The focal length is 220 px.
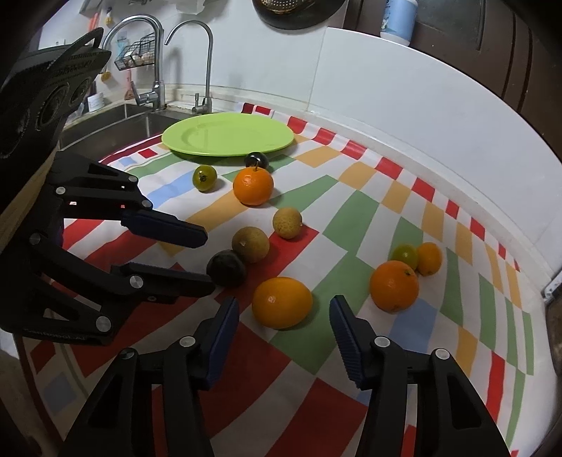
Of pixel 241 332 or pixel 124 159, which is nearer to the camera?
pixel 241 332

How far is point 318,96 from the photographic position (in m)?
0.366

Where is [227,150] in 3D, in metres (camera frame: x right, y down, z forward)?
(-0.080, -0.127, 0.275)

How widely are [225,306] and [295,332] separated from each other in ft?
0.181

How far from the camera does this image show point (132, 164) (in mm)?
240

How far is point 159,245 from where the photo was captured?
0.528ft

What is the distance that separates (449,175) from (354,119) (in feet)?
0.695

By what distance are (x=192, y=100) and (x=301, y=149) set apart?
1.534 ft

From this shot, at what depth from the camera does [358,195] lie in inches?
10.43

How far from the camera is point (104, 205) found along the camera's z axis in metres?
0.095

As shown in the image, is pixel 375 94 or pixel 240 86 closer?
pixel 375 94

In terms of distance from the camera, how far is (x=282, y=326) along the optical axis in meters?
0.122

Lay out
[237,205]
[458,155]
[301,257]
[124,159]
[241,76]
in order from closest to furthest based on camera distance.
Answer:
[301,257]
[237,205]
[124,159]
[458,155]
[241,76]

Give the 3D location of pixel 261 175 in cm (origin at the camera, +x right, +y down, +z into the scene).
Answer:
(-2.2, -6.2, 19.7)

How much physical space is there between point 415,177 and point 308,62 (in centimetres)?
31.1

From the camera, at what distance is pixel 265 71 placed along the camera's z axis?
1.258 feet

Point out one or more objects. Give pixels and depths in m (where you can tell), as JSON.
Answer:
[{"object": "sink", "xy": [105, 123]}, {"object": "dark fruit", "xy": [225, 268], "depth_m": 0.135}]

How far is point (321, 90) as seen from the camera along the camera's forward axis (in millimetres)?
354
